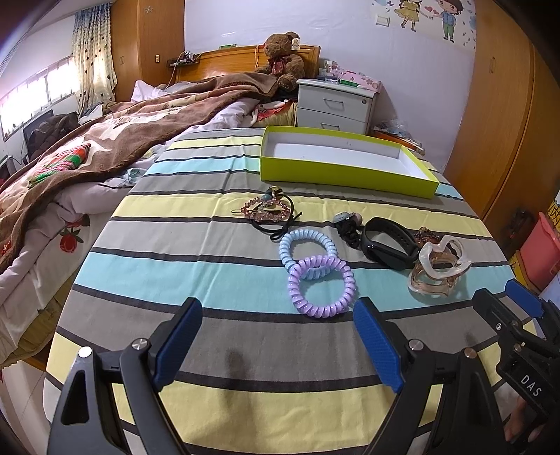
1. Let me know the depth of the spot at column 193, row 222. A rough figure will do.
It's 0.22 m away.
2. Estimate depth: the spot at column 411, row 347. A rough figure will do.
About 0.07 m from the camera.
3. Where along the depth axis is the spot at column 234, row 420, counting from the camera? A rough figure will do.
0.10 m.
